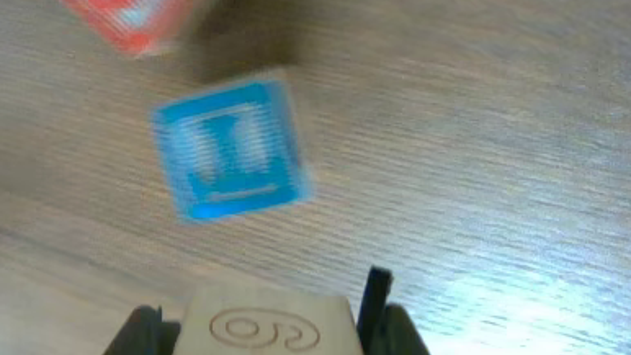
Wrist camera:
Quick check: width of the blue cube at <229, 144>? (Unit: centimeters)
About 3.3 centimeters, judging by the image.
